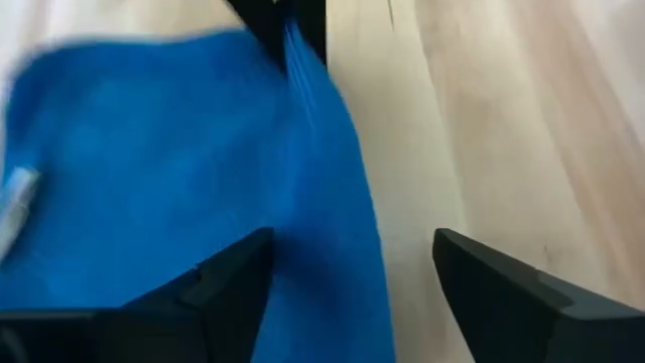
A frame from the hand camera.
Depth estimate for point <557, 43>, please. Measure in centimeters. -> 14.7 cm.
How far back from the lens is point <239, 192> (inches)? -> Looks like 4.8 in.
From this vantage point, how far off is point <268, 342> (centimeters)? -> It's 10.7 cm away.
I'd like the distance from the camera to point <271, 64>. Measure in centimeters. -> The depth is 13.6 cm.
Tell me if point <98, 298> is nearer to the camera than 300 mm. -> yes
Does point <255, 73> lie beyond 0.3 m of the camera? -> no
